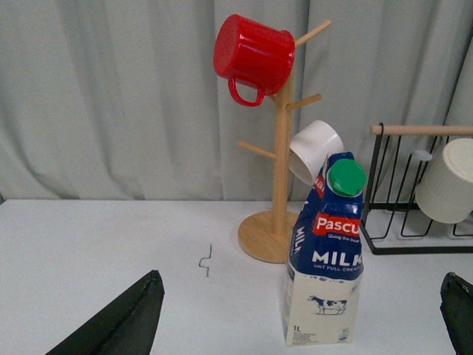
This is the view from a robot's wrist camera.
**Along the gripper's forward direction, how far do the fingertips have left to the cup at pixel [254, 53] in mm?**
307 millimetres

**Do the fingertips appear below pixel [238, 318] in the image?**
No

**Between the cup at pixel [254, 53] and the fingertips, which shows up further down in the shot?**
The fingertips

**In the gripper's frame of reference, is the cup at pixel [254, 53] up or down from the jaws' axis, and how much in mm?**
Up 28 millimetres

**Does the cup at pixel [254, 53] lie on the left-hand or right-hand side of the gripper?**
Left

